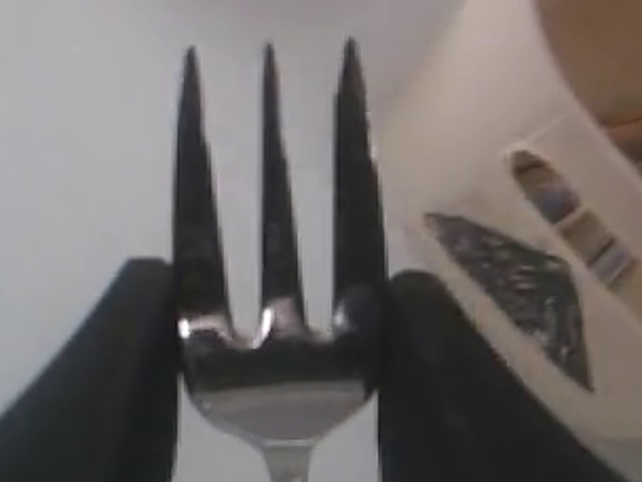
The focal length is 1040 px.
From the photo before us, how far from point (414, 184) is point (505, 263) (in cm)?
4.2

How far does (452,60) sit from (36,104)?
15.8 cm

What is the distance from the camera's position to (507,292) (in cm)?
33.2

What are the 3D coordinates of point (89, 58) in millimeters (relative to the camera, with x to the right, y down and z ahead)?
(-86, -68, 380)

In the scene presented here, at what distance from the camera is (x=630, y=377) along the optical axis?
0.317 metres

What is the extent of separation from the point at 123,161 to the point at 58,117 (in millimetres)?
29

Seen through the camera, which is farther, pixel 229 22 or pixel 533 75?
pixel 229 22

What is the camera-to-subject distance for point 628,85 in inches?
16.90

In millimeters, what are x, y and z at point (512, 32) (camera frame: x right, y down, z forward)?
(47, -51, 251)

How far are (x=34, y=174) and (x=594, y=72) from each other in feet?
0.743

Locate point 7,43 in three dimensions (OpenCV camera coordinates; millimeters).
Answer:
(-115, -72, 374)

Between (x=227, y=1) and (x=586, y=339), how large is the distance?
189 mm

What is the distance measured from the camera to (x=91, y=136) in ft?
1.219

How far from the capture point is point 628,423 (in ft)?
1.143

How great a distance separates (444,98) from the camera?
30.3 centimetres

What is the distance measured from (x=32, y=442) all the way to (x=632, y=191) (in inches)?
7.20

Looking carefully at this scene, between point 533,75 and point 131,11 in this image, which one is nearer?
point 533,75

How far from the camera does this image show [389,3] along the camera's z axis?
420 millimetres

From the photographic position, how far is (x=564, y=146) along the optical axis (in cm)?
25.4

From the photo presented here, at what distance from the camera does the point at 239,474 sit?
35.0 centimetres
